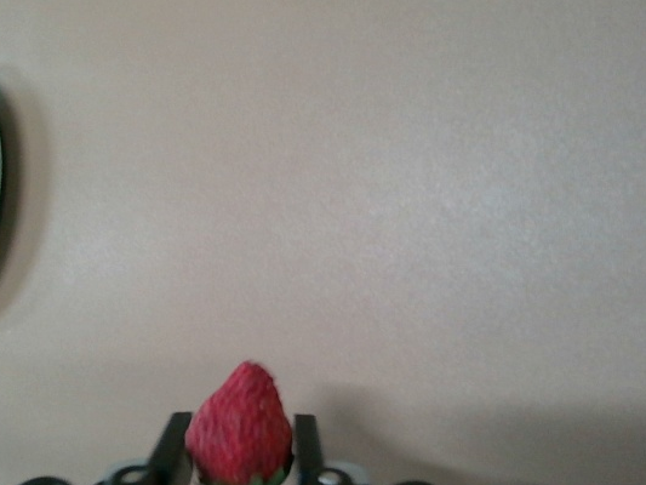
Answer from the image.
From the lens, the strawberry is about 4.8 inches away.
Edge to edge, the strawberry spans 1.2 inches.
